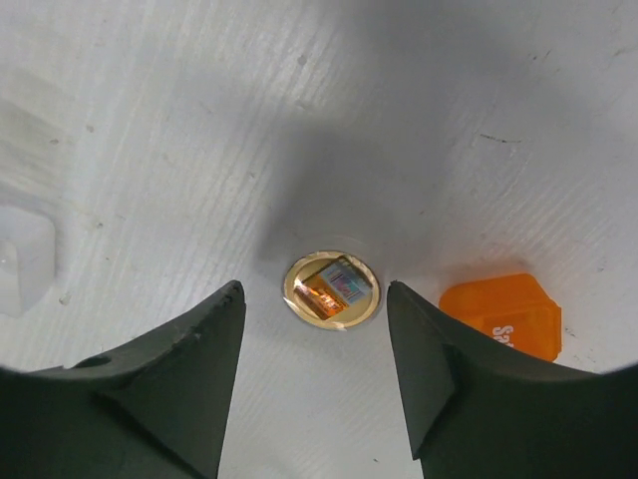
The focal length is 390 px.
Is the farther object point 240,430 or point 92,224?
point 240,430

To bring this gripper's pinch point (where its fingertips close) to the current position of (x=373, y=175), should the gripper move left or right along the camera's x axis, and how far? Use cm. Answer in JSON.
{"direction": "right", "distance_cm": 2.0}

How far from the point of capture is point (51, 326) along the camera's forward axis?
0.621 feet

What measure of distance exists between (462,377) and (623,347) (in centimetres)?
13.4

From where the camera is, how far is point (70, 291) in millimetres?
178

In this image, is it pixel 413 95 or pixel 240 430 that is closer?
pixel 413 95

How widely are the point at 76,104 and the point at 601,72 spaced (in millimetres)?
175

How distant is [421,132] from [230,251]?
3.42 inches

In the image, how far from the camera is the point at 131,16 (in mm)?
124

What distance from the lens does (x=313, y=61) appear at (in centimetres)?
12.4

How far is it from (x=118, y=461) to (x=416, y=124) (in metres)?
0.120

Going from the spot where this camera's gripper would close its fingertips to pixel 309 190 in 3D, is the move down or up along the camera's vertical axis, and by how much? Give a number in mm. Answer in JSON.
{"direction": "up", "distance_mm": 37}

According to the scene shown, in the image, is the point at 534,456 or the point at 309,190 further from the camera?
the point at 309,190

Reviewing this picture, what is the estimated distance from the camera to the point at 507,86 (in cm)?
12.2

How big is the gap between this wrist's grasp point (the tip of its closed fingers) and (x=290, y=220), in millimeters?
28

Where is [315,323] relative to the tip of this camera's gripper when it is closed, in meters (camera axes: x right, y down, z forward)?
(-0.001, 0.014, 0.003)

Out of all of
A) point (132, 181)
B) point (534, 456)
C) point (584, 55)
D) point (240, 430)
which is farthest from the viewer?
point (240, 430)

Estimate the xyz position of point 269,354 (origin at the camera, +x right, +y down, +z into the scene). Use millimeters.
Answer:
(-24, 53, 182)

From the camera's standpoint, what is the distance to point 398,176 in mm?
138

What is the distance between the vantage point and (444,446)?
0.277ft

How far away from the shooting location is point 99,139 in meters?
0.144

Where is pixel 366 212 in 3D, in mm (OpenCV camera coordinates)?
(17, -11, 145)

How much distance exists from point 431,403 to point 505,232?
3.08 inches

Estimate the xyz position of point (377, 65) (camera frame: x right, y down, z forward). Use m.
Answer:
(0.018, -0.056, 0.123)

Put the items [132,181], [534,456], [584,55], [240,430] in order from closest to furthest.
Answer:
1. [534,456]
2. [584,55]
3. [132,181]
4. [240,430]

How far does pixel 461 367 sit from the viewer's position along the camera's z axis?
74mm

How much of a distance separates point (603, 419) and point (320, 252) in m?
0.108
